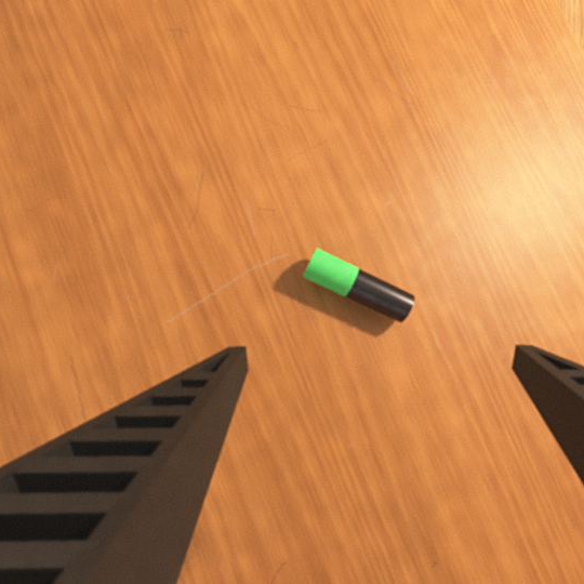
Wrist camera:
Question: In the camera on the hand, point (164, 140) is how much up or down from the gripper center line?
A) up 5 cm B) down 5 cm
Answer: A

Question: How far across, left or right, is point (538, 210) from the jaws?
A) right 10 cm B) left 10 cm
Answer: A

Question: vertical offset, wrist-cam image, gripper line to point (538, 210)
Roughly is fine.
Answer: up 2 cm

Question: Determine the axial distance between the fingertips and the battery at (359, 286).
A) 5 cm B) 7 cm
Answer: B

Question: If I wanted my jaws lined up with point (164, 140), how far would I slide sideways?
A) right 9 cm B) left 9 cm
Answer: B

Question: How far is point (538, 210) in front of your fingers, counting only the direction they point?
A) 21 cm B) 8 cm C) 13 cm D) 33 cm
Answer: C

